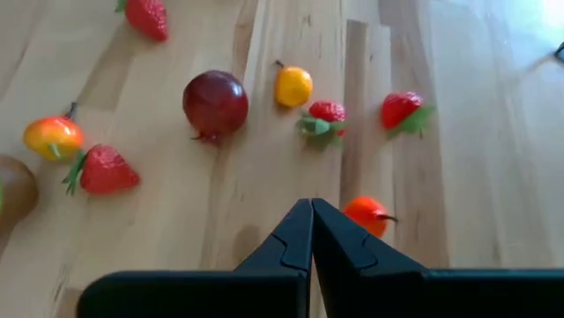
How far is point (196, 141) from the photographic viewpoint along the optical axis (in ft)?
0.730

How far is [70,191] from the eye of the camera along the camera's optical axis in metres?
0.200

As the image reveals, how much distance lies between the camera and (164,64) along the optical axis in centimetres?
24.1

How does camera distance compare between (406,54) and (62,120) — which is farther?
(406,54)

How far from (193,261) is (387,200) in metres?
0.151

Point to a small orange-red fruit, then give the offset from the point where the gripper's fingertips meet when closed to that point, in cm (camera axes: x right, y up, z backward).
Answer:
(366, 212), offset (4.3, -1.8, -8.7)

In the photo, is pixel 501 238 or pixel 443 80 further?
pixel 443 80

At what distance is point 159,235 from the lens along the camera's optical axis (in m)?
0.198

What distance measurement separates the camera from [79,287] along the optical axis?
182 mm

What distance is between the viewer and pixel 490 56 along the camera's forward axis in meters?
0.284

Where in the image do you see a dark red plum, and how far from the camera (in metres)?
(215, 102), 0.191 metres

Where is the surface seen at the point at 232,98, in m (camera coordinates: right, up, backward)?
(-0.038, 0.041, -0.196)

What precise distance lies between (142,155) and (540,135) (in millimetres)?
346

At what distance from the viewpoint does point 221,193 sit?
0.212 meters

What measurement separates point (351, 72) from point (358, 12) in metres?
0.073

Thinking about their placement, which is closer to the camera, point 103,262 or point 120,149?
point 103,262

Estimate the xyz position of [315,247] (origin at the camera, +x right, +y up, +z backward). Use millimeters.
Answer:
(9, -28, -89)

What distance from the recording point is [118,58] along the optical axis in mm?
238

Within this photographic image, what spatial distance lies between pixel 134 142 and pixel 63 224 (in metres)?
0.072
